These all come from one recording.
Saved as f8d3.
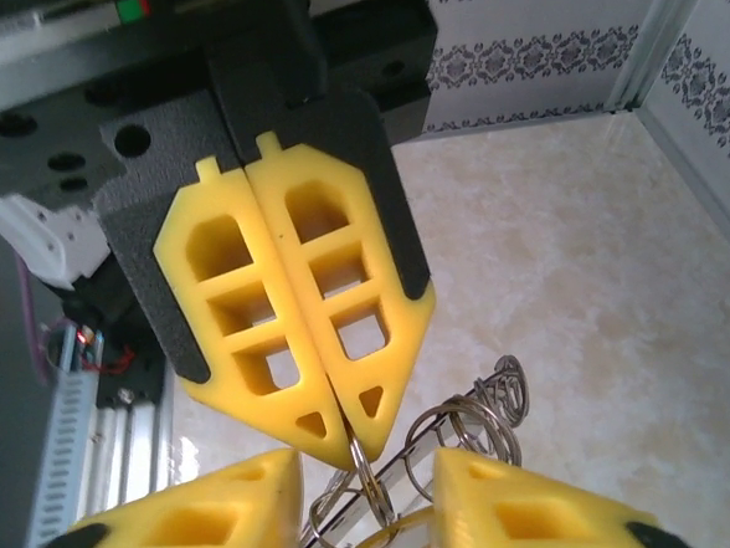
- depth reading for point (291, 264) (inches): 3
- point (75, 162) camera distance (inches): 4
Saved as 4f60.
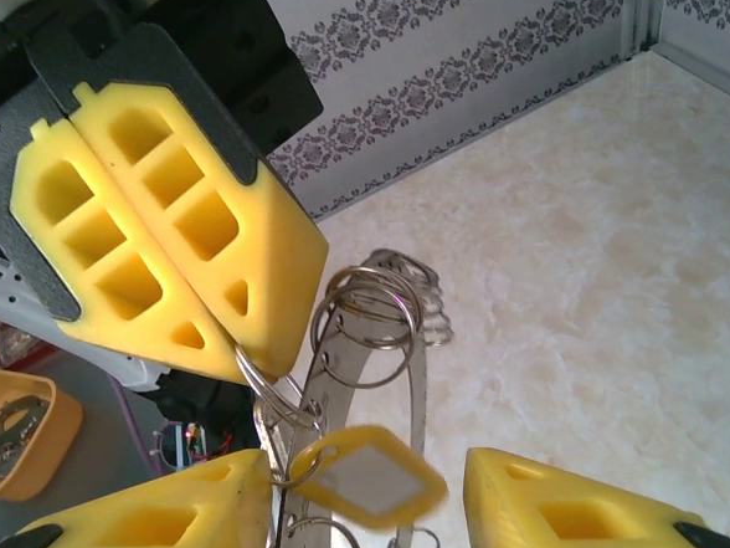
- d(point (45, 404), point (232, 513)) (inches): 33
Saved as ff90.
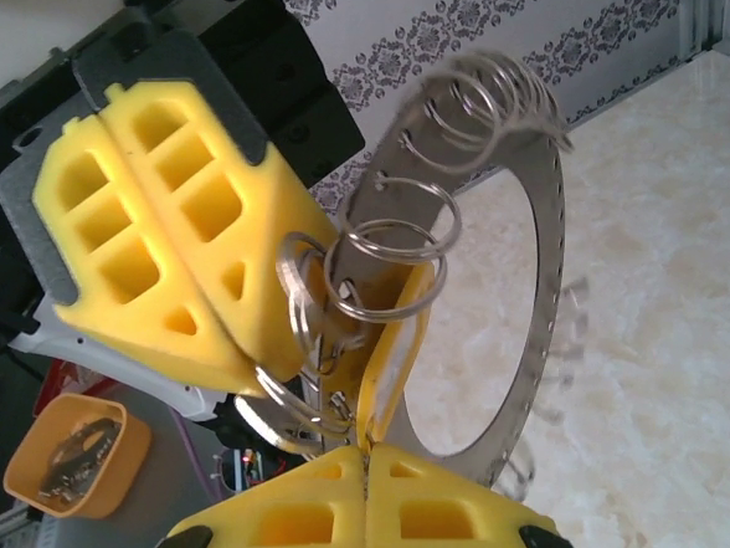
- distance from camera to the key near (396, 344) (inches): 4
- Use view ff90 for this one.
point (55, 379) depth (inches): 38
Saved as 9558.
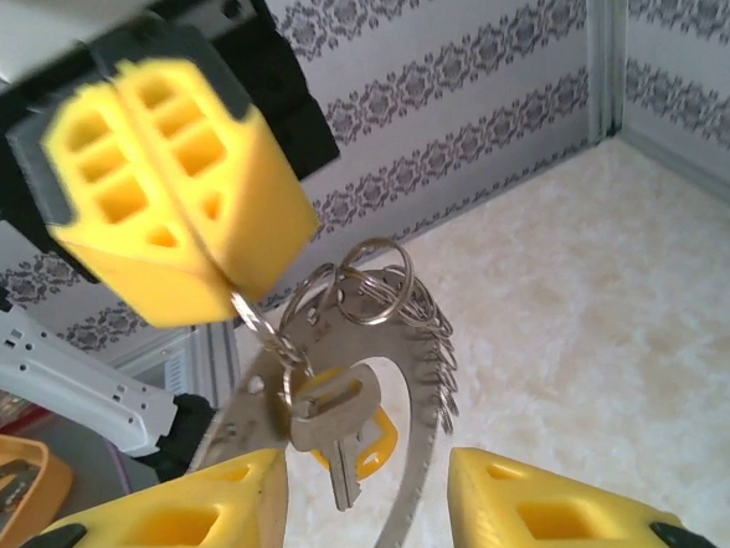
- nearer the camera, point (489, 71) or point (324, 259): point (489, 71)
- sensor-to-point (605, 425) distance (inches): 20
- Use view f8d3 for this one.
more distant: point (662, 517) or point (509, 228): point (509, 228)
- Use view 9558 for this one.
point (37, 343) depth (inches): 17
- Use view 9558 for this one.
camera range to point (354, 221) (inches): 33
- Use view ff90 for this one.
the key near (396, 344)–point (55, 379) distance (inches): 43
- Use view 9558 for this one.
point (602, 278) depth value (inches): 25
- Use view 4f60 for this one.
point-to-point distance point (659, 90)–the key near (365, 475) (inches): 30
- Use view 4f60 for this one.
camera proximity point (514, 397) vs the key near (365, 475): key near (365, 475)
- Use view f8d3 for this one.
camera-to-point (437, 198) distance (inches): 27
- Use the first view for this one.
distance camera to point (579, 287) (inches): 23
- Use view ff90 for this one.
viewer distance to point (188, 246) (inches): 3
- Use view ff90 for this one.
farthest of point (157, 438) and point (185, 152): point (157, 438)
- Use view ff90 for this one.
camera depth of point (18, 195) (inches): 4
